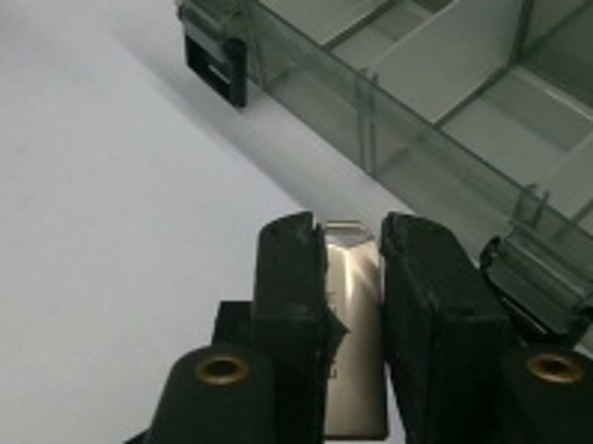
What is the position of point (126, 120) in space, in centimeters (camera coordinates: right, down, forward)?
(-5.5, -3.3, 21.0)

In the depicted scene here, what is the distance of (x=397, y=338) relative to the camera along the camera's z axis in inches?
3.38

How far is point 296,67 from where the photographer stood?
17.6 cm

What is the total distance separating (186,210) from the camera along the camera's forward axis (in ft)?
0.618

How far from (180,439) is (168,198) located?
0.456ft

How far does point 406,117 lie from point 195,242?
0.228ft

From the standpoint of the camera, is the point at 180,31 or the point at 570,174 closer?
the point at 570,174

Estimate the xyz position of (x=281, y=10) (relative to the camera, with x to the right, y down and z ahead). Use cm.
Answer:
(-0.4, -6.2, 19.1)

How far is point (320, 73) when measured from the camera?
16.7 cm

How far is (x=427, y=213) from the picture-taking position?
176 mm

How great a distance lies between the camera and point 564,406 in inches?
2.46

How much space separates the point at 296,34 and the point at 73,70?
0.100m

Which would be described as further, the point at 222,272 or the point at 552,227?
the point at 222,272

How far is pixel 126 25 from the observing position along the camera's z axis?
23.5cm

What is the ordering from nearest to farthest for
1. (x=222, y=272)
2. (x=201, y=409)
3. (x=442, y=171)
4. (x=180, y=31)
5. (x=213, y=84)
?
(x=201, y=409), (x=442, y=171), (x=222, y=272), (x=213, y=84), (x=180, y=31)

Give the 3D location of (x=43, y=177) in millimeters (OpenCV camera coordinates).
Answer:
(-78, -14, 200)

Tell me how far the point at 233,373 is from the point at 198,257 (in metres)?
0.115

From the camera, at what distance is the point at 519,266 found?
0.137 meters

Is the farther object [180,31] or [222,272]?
[180,31]

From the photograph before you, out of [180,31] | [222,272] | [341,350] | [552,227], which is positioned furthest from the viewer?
[180,31]

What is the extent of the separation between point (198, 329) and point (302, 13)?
0.100m

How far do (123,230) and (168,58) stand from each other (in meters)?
0.071

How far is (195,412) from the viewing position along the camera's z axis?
2.40 inches
